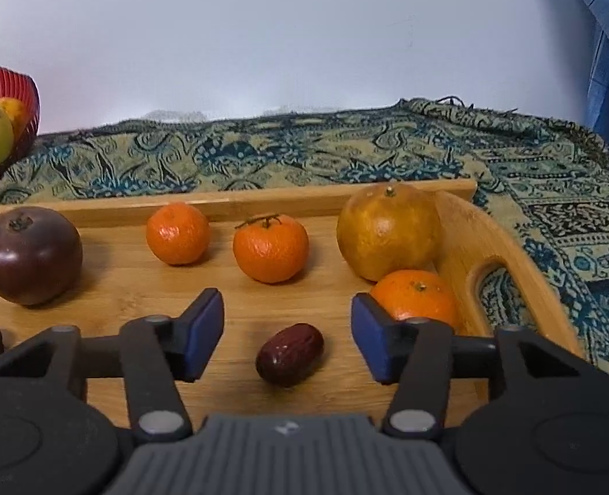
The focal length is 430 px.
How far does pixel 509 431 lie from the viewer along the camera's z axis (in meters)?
0.055

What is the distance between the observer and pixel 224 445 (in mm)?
55

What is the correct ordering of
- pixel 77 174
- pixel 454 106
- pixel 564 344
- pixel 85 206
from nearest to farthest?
pixel 564 344 < pixel 85 206 < pixel 77 174 < pixel 454 106

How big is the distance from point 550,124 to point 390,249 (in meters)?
0.358

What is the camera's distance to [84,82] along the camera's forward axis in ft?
1.777

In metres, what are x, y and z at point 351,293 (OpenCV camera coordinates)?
(0.024, 0.024, 0.220)

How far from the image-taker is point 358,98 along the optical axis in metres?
0.563

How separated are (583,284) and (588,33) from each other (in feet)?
1.677

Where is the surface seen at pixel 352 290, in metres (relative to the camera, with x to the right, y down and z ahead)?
(0.025, 0.022, 0.221)

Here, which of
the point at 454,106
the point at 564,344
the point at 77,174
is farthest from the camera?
the point at 454,106

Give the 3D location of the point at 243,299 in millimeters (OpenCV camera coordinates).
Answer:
(-31, 27, 220)

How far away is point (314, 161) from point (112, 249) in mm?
187

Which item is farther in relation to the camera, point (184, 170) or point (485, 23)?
point (485, 23)

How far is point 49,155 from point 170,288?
0.241 m

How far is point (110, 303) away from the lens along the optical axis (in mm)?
220

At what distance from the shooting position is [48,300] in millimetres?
221

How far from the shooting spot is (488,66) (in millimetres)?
532

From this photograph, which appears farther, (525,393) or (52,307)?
(52,307)

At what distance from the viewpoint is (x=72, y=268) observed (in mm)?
218

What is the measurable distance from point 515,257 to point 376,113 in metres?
0.341

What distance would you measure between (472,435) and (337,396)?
122 millimetres

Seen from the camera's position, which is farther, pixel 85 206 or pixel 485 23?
pixel 485 23

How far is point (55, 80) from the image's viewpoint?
0.537 metres
